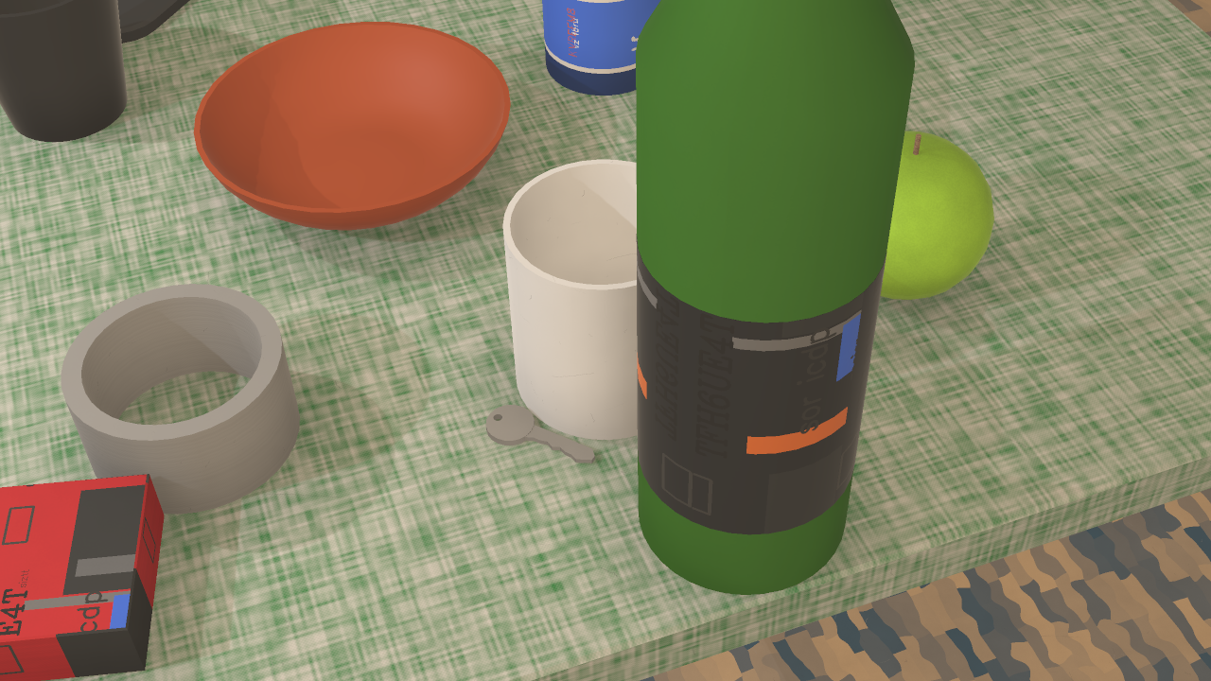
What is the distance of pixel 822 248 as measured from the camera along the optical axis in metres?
0.488

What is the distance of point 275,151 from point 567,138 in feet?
0.513

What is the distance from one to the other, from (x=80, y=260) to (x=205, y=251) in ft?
0.204

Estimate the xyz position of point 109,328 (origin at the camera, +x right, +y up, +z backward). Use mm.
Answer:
(-217, 5, -667)

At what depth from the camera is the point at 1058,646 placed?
1312 millimetres

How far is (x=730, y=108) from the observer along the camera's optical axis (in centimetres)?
45.3

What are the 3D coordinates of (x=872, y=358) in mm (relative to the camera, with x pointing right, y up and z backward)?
(124, -9, -710)

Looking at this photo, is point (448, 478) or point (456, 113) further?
point (456, 113)

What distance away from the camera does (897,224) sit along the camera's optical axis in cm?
68.6

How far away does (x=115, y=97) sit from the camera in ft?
2.760

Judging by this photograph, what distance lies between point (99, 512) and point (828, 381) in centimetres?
29.9

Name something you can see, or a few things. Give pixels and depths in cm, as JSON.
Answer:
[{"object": "key", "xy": [525, 428], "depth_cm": 67.9}, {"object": "bowl", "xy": [353, 124], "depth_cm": 83.6}]

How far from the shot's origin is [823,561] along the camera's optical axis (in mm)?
624

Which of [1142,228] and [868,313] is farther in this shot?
[1142,228]

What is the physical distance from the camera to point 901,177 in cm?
68.9

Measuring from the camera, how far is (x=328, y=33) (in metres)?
0.837

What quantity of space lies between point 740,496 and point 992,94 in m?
0.379
